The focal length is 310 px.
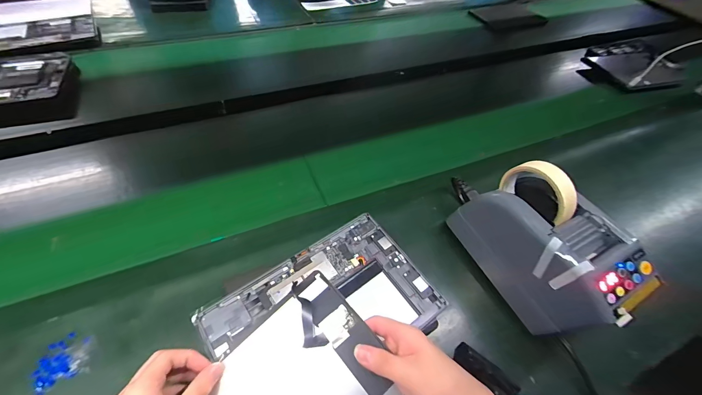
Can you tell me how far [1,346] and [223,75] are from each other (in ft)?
4.611

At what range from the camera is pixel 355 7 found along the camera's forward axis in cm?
111.1

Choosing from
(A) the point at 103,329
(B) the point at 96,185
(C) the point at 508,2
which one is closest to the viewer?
(A) the point at 103,329

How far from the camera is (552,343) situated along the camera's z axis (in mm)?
418

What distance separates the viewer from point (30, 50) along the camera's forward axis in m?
0.695

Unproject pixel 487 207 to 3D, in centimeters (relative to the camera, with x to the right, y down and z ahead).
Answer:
(18.2, 1.3, 41.1)

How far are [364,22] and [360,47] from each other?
10.2cm

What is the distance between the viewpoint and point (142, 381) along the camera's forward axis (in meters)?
0.275

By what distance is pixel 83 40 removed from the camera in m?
0.725

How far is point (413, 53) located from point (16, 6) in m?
1.228

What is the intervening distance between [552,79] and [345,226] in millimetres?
1125

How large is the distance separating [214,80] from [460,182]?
144.8cm

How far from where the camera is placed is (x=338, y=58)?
130.7cm

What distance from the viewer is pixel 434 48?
1187 millimetres

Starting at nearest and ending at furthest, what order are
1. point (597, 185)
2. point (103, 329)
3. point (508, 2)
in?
point (103, 329) < point (597, 185) < point (508, 2)

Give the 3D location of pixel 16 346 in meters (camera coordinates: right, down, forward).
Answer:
(-0.394, 0.175, 0.361)

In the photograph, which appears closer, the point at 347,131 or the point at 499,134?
the point at 499,134

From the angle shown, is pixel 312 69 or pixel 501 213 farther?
pixel 312 69

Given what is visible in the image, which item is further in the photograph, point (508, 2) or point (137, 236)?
point (508, 2)

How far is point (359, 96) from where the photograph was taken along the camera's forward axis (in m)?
1.396

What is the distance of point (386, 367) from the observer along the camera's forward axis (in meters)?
0.297

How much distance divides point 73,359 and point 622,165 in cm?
104.7

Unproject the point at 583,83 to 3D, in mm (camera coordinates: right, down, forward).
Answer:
(673, -330, 890)
